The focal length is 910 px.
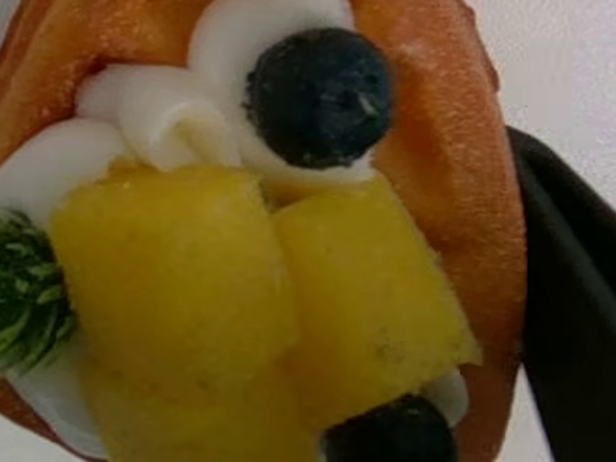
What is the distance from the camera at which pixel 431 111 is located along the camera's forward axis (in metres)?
0.091

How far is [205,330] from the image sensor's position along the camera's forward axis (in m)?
0.078

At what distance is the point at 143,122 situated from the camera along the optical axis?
8.2cm

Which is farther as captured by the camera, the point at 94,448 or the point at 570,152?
the point at 570,152

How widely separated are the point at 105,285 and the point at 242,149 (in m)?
0.018

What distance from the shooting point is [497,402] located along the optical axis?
107 mm

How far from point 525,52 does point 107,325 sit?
77mm

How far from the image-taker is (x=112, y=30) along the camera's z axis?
0.281 feet

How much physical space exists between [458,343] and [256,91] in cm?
2.9

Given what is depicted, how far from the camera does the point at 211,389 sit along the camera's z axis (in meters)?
0.080

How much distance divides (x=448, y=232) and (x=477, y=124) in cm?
1.2

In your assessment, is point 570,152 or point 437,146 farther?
point 570,152

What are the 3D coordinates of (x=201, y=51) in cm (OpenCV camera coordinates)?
(-1.0, -1.7, 8.3)

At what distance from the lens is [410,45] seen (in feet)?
0.286

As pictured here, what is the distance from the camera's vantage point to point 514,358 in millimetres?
103

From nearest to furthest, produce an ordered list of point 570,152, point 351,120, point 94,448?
1. point 351,120
2. point 94,448
3. point 570,152

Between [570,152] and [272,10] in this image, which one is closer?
[272,10]

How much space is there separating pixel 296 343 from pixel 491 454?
41 mm

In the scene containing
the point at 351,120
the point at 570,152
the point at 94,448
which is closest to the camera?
the point at 351,120

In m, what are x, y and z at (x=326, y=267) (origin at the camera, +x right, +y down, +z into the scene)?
(0.001, 0.003, 0.082)

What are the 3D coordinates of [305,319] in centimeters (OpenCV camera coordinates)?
(-0.1, 0.8, 8.2)

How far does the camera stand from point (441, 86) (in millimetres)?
90

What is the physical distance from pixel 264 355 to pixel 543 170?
44mm
